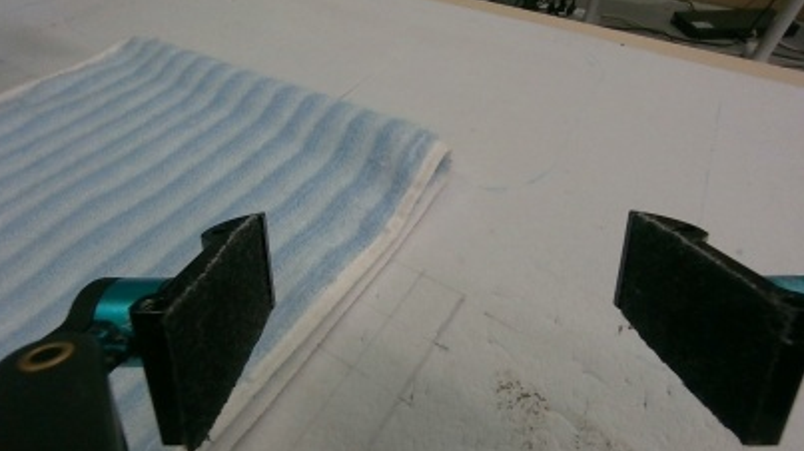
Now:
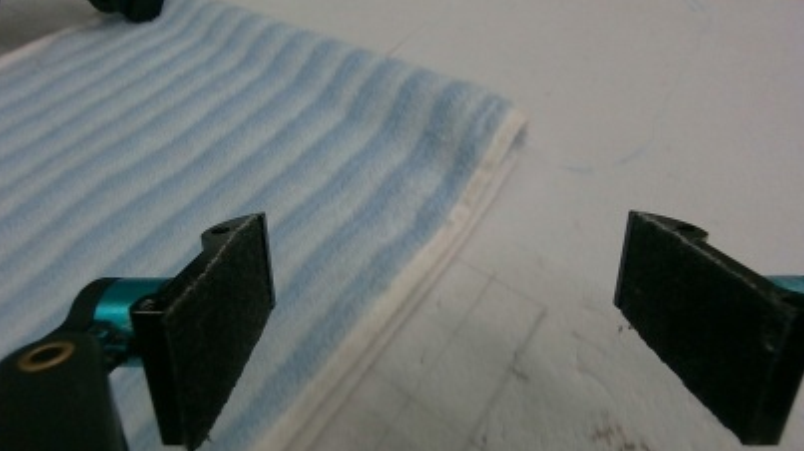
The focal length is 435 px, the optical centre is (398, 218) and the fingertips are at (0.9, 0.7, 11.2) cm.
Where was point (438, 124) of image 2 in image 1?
[379, 153]
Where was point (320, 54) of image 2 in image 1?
[281, 97]
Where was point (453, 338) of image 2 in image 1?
[389, 320]
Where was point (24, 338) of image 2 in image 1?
[15, 335]
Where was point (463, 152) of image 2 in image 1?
[399, 175]
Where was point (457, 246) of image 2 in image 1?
[393, 249]
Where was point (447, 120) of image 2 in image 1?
[386, 150]
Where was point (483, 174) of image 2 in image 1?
[414, 192]
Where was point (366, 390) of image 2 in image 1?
[315, 362]
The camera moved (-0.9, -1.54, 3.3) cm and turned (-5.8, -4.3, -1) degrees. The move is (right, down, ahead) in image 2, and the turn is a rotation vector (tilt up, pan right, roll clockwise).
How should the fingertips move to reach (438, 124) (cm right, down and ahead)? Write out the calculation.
Same point in image 1: (379, 153)
Lens distortion: small
With the camera's turn undone = (379, 153) rotated by (5.8, 4.3, 1) degrees = (413, 107)
Shift in x = 413 - 438 = -25 px
Pixels from centre = 413 - 398 = 15 px
Depth = (focal length * move right - pixels from centre * move ahead) / shift = (435 * (-0.9) - 15 * 3.3) / (-25) = (-391.5 - 49.5) / (-25) = -441 / (-25) = 17.6 cm
Right of the camera = (x - centre x) * depth / focal length = (438 - 398) * 17.6 / 435 = 1.6 cm
Down from the camera = (y - centre y) * depth / focal length = (124 - 218) * 17.6 / 435 = -3.8 cm
From the fingertips = (right, down, depth) - fingertips = (1.6, -3.8, 17.6) - (0.9, 0.7, 11.2) = (0.7, -4.5, 6.4) cm
If I closed now, would that point be between the fingertips? no
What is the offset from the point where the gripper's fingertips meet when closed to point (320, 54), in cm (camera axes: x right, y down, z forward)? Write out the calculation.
Same point in image 1: (281, 97)
Lens distortion: small
With the camera's turn undone = (281, 97) rotated by (5.8, 4.3, 1) degrees = (315, 49)
Shift in x = 315 - 320 = -5 px, too small to triangulate
Depth by eye ≈ 21.7 cm
Right of the camera = (x - centre x) * depth / focal length = (320 - 398) * 21.7 / 435 = -3.9 cm
Down from the camera = (y - centre y) * depth / focal length = (54 - 218) * 21.7 / 435 = -8.2 cm
From the fingertips = (right, down, depth) - fingertips = (-3.9, -8.2, 21.7) - (0.9, 0.7, 11.2) = (-4.8, -8.9, 10.5) cm
If I closed now, would that point be between the fingertips? no
